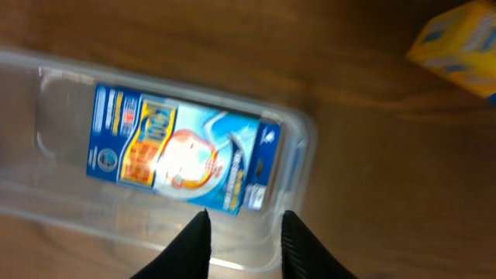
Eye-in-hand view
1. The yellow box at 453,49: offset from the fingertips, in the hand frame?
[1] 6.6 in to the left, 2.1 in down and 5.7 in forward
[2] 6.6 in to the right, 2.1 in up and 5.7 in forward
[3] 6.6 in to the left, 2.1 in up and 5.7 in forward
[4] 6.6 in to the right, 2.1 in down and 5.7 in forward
[2]
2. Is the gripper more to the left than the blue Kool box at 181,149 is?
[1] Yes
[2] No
[2]
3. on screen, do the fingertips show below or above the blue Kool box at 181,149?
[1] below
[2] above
[1]
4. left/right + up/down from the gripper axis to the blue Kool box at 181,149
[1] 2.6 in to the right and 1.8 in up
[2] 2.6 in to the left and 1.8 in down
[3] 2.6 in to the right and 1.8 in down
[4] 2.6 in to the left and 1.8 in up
[2]
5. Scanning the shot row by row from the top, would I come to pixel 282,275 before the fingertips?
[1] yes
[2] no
[2]
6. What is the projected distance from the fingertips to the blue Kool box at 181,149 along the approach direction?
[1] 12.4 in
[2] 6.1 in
[2]
